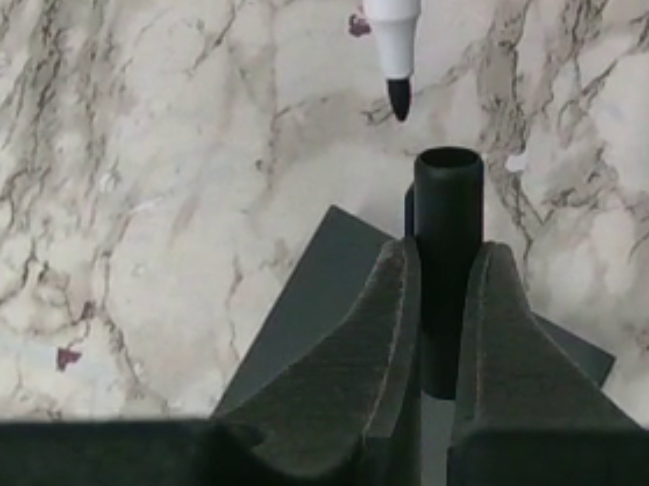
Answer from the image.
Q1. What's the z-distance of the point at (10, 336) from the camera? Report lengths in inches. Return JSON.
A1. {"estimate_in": 13.6}

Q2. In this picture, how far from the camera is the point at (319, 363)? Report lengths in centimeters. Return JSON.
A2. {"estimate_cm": 9.8}

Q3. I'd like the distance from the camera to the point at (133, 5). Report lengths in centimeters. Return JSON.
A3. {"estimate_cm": 35.3}

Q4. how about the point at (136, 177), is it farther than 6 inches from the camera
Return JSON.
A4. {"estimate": true}

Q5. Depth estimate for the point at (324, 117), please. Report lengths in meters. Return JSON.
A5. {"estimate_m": 0.323}

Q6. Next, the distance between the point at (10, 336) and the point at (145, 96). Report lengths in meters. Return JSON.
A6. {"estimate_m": 0.095}

